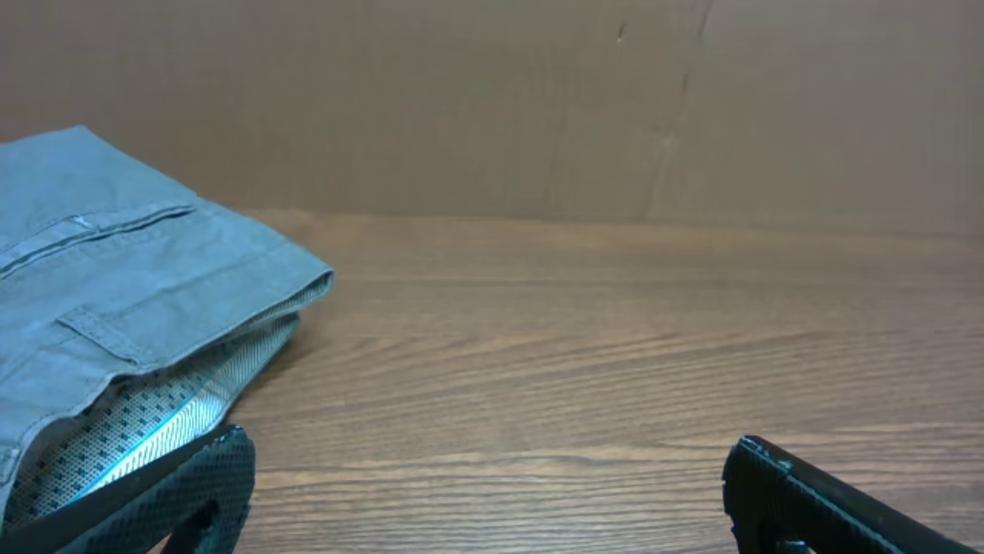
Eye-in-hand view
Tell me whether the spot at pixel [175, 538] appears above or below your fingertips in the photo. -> below
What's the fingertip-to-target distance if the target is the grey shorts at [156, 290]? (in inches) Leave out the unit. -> 9.9
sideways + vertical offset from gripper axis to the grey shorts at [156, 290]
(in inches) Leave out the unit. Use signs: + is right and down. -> -7.1, 2.0
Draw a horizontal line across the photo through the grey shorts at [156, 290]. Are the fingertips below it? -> yes
